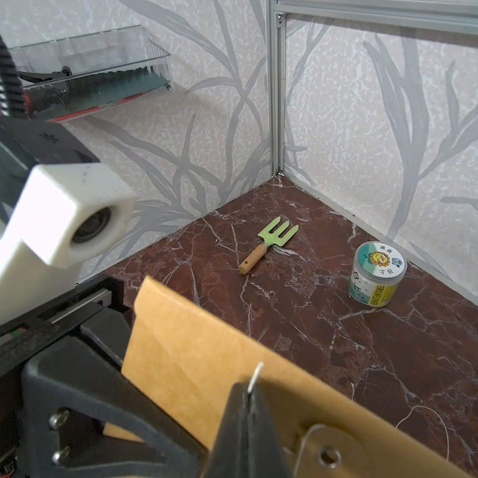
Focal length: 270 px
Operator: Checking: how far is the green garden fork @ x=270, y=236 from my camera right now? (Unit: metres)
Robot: 0.645 m
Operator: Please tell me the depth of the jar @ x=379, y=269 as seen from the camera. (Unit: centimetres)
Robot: 46.1 cm
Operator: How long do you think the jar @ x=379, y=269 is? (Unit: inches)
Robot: 4.3 in
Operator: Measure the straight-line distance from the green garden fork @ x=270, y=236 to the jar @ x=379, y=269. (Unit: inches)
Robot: 10.1 in
